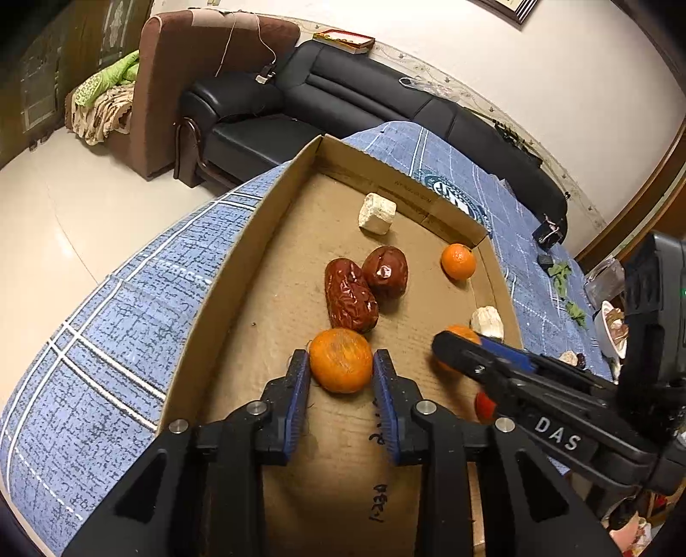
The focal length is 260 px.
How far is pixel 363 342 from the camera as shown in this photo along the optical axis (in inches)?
4.76

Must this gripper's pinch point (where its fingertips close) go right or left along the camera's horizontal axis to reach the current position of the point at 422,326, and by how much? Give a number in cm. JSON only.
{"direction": "right", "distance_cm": 5.8}

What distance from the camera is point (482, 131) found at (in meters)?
1.010

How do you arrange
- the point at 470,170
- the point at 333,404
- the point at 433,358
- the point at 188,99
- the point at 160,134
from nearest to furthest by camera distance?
the point at 333,404 < the point at 433,358 < the point at 470,170 < the point at 188,99 < the point at 160,134

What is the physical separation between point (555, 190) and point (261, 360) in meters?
1.599

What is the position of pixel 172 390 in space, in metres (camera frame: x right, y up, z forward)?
(-0.056, -0.034, 0.069)

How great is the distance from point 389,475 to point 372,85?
4.748 feet

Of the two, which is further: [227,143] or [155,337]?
[227,143]

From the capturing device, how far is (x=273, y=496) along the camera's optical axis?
0.087 metres

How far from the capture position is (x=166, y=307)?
0.114 m

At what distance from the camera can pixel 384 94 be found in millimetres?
1037

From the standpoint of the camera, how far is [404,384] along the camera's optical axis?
0.302 feet

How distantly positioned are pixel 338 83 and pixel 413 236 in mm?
1315

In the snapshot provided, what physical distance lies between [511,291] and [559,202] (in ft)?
4.286

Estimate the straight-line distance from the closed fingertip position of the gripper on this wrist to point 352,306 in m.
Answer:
0.026

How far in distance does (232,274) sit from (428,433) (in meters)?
0.101

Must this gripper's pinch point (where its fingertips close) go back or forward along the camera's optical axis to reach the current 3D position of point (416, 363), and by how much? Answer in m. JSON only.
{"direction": "forward", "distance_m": 0.029}

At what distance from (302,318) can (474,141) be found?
1334 mm

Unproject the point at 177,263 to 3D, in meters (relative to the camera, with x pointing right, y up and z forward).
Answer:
(-0.095, 0.014, 0.131)

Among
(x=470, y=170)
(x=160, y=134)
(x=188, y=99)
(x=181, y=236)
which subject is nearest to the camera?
(x=181, y=236)

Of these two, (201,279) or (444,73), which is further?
(444,73)

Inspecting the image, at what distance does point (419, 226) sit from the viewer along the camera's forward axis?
256 mm

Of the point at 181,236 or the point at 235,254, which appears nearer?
the point at 235,254

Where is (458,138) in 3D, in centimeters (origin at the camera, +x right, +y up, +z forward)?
(57.3, 73.3, 104.4)

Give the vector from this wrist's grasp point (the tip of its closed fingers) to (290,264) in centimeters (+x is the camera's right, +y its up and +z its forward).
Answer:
(-3.1, 4.9, 3.0)

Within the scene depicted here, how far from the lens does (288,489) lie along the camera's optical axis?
92mm

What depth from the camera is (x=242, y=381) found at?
0.112 meters
